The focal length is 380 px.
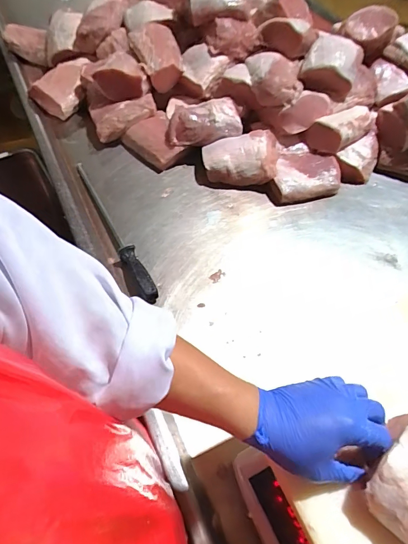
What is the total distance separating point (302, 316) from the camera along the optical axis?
2.281 ft

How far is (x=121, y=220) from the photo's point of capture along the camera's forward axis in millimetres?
814

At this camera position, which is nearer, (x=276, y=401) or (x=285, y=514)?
(x=276, y=401)

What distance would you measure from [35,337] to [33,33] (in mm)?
1158

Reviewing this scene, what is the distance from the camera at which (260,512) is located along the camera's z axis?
18.72 inches

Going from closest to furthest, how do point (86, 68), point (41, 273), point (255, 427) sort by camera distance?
point (41, 273) → point (255, 427) → point (86, 68)

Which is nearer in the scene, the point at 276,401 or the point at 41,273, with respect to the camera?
the point at 41,273

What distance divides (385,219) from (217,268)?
1.315 ft

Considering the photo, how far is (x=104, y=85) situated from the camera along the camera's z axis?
933mm

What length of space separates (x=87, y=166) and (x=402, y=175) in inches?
29.50

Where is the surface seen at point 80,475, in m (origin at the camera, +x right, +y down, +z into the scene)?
(-0.078, 0.128, 0.237)

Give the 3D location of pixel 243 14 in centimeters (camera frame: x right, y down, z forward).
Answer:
(10.0, -64.4, 94.0)

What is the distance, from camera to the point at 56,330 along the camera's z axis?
0.962 ft

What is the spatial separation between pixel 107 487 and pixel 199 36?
1048 millimetres

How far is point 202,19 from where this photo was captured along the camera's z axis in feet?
3.026

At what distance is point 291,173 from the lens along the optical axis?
33.40 inches

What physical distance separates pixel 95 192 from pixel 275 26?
0.574 meters

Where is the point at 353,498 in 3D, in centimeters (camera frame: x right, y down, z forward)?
(14.8, 22.4, 37.2)

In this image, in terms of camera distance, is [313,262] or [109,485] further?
[313,262]

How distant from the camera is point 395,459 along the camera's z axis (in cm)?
34.4

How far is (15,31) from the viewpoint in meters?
1.106

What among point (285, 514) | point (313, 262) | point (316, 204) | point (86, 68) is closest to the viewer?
point (285, 514)

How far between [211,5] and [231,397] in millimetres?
933
